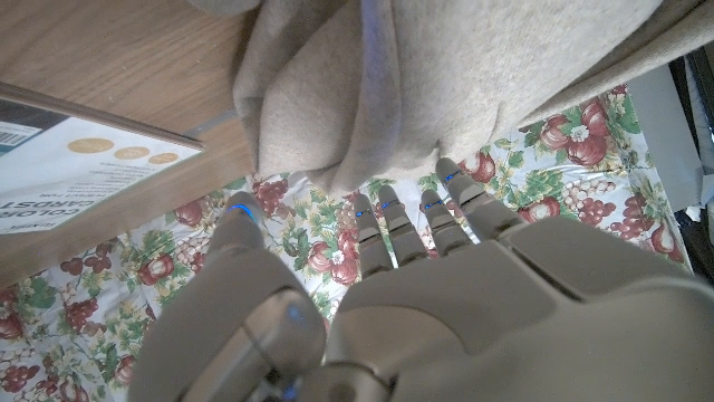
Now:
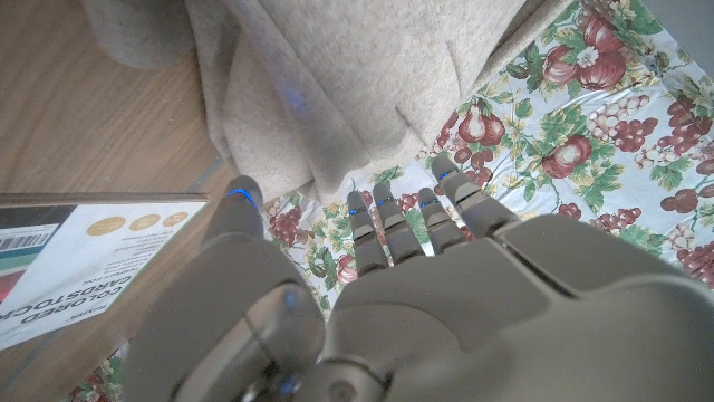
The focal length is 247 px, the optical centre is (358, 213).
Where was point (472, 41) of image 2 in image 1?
[519, 106]
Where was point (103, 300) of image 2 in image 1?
[53, 218]
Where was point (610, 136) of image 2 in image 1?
[577, 208]
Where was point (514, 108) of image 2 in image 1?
[509, 156]
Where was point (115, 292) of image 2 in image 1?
[70, 213]
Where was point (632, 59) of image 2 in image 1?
[612, 149]
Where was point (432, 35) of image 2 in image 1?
[495, 94]
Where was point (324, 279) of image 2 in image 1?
[294, 259]
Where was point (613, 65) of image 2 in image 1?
[596, 148]
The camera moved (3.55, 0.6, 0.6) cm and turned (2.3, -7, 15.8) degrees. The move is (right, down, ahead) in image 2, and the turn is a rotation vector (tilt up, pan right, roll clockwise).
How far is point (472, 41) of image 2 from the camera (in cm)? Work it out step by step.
In image 1: (519, 106)
Lens distortion: small, but non-square pixels can throw off triangulation
Depth by eye ~ 14.3 cm
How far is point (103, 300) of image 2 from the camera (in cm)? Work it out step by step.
In image 1: (53, 218)
Lens distortion: small
With the camera's turn undone = (53, 218) rotated by (-2.3, 7, -15.8) degrees = (129, 296)
Disparity in x = 129 - 103 = 26 px
Pixels from centre = 129 - 358 = -229 px
Depth = (focal length * move right - pixels from centre * move ahead) / disparity = (247 * 3.55 - (-229) * 0.6) / 26 = (876.85 - (-137.4)) / 26 = 1014.25 / 26 = 39.0 cm
